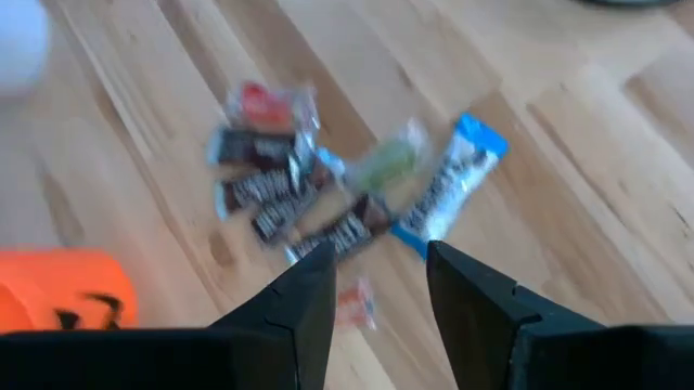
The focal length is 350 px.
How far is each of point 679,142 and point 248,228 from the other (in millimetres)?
285

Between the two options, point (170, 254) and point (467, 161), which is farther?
point (170, 254)

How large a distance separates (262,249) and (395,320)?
4.42 inches

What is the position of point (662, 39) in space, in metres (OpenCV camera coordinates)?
(0.180, -0.091, 0.203)

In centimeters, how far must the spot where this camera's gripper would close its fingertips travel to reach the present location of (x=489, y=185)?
14.4

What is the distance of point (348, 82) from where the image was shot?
0.26 metres

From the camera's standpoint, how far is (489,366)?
2.69 inches

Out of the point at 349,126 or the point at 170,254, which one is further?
the point at 170,254

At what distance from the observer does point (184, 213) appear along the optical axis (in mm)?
294

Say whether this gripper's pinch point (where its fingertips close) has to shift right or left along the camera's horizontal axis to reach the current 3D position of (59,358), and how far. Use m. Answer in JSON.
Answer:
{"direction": "left", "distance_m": 0.040}

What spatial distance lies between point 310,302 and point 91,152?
1.174ft

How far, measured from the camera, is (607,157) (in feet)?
0.69

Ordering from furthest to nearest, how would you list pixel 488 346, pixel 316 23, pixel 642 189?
1. pixel 316 23
2. pixel 642 189
3. pixel 488 346

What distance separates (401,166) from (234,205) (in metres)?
0.13

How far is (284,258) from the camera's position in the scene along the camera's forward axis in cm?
26.7

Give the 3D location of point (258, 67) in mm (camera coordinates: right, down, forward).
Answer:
(-76, -101, 280)

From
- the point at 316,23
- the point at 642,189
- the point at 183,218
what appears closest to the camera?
the point at 642,189

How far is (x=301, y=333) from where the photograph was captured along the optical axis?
0.06 meters

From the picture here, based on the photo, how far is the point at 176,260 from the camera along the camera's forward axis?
0.967 feet

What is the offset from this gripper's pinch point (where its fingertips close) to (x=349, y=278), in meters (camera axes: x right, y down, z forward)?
(-0.013, 0.042, 0.142)

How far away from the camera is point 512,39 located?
227 millimetres

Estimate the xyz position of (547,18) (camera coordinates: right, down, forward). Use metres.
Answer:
(0.123, -0.112, 0.221)

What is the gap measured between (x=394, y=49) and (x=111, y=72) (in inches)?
10.49

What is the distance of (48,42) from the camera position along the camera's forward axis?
349 mm

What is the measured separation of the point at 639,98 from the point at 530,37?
7.3 centimetres

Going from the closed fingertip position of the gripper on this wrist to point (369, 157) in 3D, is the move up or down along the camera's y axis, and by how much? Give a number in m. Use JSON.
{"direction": "up", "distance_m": 0.045}

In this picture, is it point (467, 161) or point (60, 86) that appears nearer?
point (467, 161)
